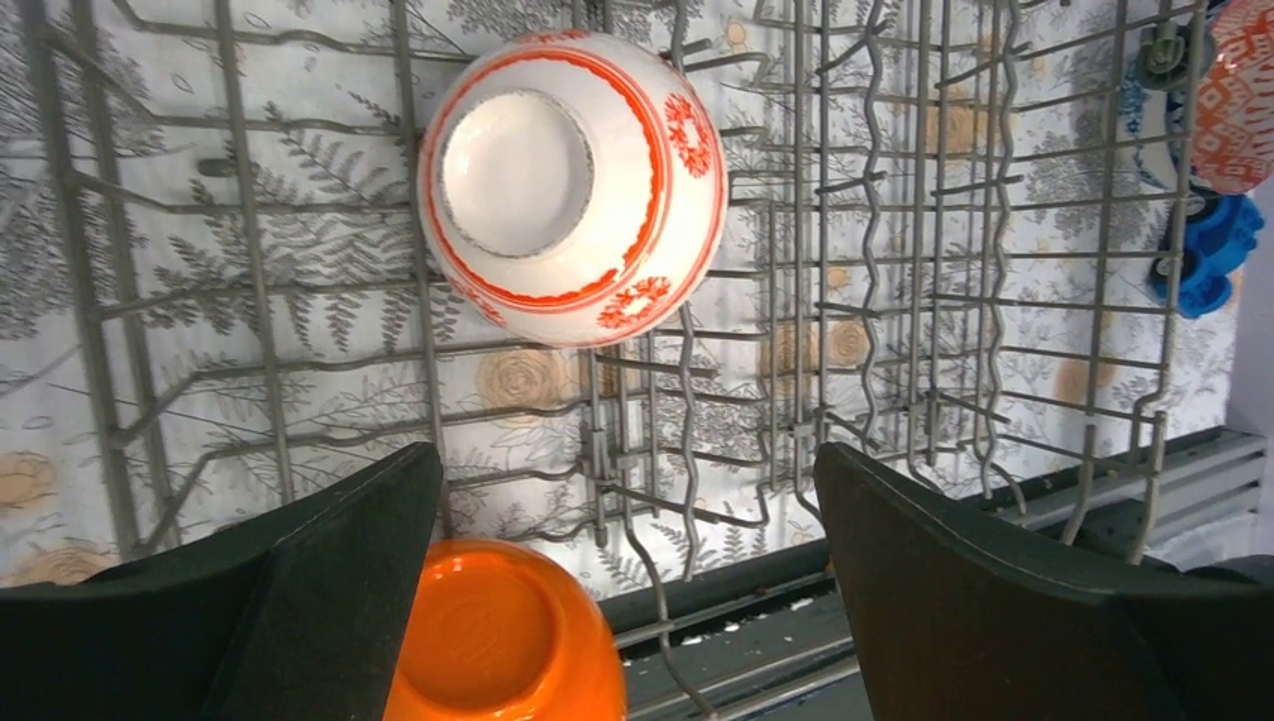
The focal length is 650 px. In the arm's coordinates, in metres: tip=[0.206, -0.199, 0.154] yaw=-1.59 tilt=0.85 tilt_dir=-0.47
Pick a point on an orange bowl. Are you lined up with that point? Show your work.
Orange bowl: at (507, 657)
Spot straight below the gripper: (484, 370)
Error right in the image ≈ -0.018 m (measured in the arm's xy plane; from this camera angle, the point appears right of the landing spot)
Error up in the image ≈ -0.073 m
Image right, in the arm's axes = (cos(yaw), sin(yaw)) = (cos(-1.59), sin(-1.59)) = (-0.019, -1.000)
Image up, in the arm's axes = (-sin(yaw), cos(yaw)) = (1.000, -0.019)
Move = error right × image right + error up × image up = -0.018 × (-0.019, -1.000) + (-0.073) × (1.000, -0.019) = (-0.073, 0.019) m
New position = tip + move = (0.206, -0.199) + (-0.073, 0.019) = (0.133, -0.180) m
Distance to move = √((-0.073)² + 0.019²) = 0.075 m
Lined up (within 0.02 m)? 0.075 ≥ 0.02, so no
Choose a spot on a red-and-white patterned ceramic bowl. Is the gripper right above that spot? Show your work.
Red-and-white patterned ceramic bowl: at (573, 171)
Spot straight below the gripper: (484, 370)
Error right in the image ≈ 0.004 m
Error up in the image ≈ 0.069 m
Image right, in the arm's axes = (cos(yaw), sin(yaw)) = (cos(-1.59), sin(-1.59)) = (-0.019, -1.000)
Image up, in the arm's axes = (-sin(yaw), cos(yaw)) = (1.000, -0.019)
Move = error right × image right + error up × image up = 0.004 × (-0.019, -1.000) + 0.069 × (1.000, -0.019) = (0.069, -0.005) m
New position = tip + move = (0.206, -0.199) + (0.069, -0.005) = (0.275, -0.204) m
Distance to move = √(0.069² + (-0.005)²) = 0.069 m
Lined up (within 0.02 m)? 0.069 ≥ 0.02, so no
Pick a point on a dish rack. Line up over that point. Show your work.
Dish rack: at (921, 421)
Spot straight below the gripper: (484, 370)
Error right in the image ≈ 0.268 m
Error up in the image ≈ -0.046 m
Image right, in the arm's axes = (cos(yaw), sin(yaw)) = (cos(-1.59), sin(-1.59)) = (-0.019, -1.000)
Image up, in the arm's axes = (-sin(yaw), cos(yaw)) = (1.000, -0.019)
Move = error right × image right + error up × image up = 0.268 × (-0.019, -1.000) + (-0.046) × (1.000, -0.019) = (-0.051, -0.267) m
New position = tip + move = (0.206, -0.199) + (-0.051, -0.267) = (0.155, -0.466) m
Distance to move = √((-0.051)² + (-0.267)²) = 0.272 m
Lined up before the move (within 0.02 m)? 0.272 ≥ 0.02, so no
